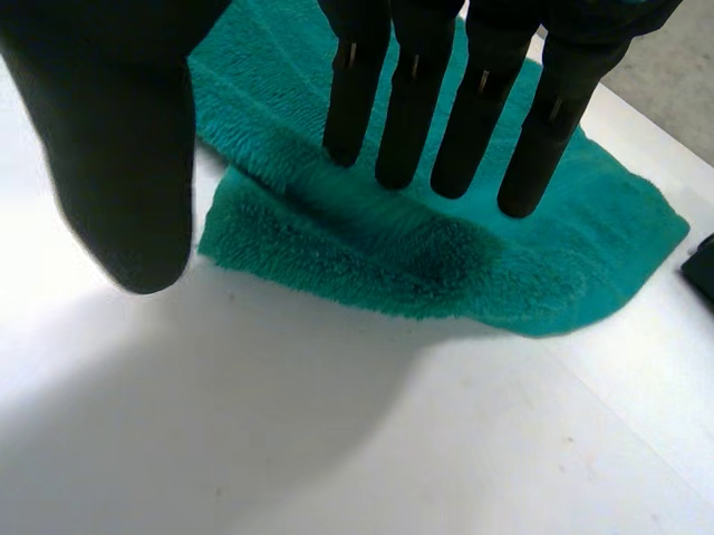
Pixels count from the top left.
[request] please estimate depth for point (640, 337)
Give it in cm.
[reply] 22.8 cm
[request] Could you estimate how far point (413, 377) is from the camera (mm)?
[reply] 152 mm
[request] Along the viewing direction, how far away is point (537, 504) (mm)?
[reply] 142 mm
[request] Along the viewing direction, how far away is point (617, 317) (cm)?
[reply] 22.9 cm
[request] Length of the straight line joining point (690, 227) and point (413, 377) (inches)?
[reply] 12.7 in
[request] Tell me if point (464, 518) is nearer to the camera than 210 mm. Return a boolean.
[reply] true
